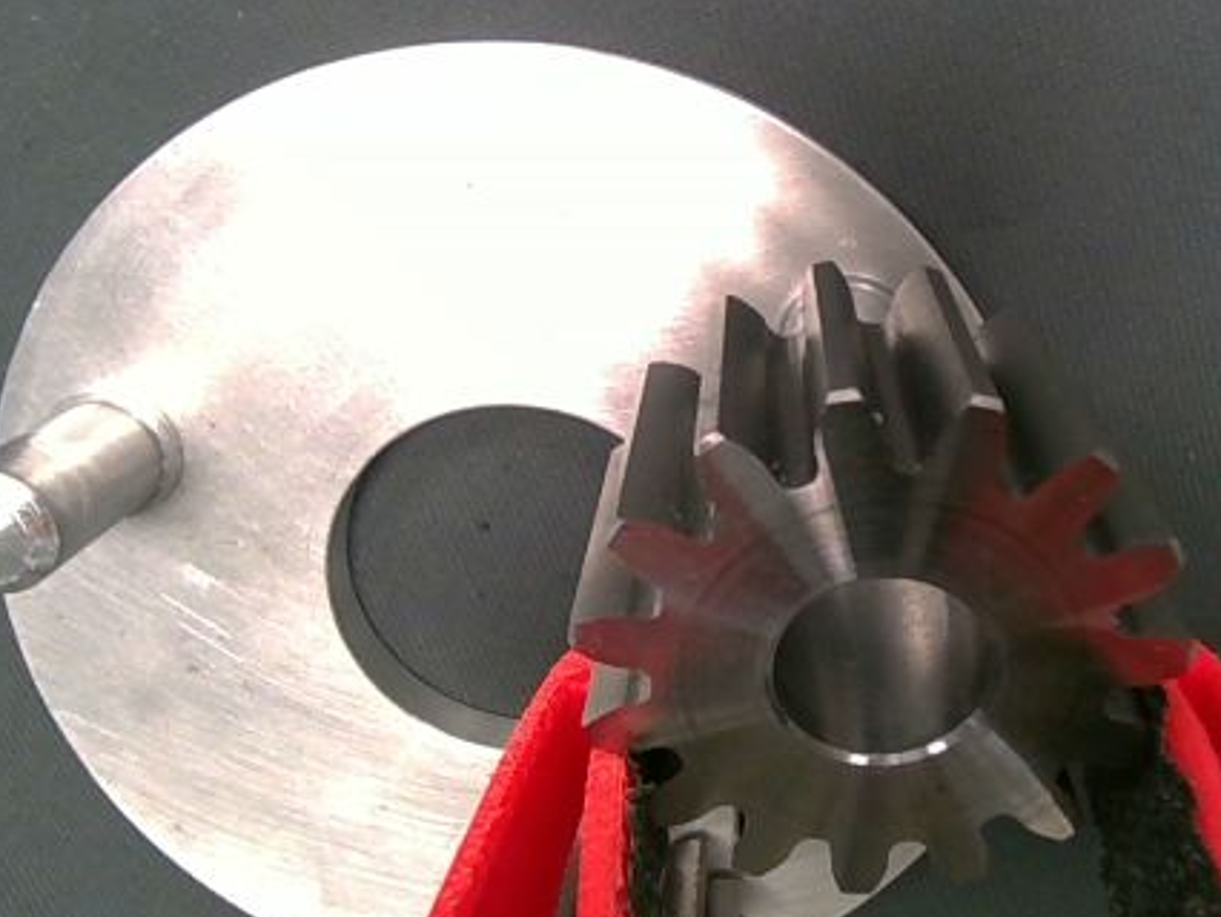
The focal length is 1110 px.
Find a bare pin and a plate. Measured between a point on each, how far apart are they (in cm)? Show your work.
Bare pin: pixel (47, 491), depth ≈ 11.8 cm
Plate: pixel (419, 224), depth ≈ 13.3 cm
Offset across the image ≈ 4.7 cm
Depth offset = 13.3 − 11.8 = 1.5 cm
Distance = √(offset across the image² + depth offset²) = √(4.7² + 1.5²) = 4.9 cm
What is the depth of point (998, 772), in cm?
7.8
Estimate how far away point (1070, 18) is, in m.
0.133
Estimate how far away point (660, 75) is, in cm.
12.9
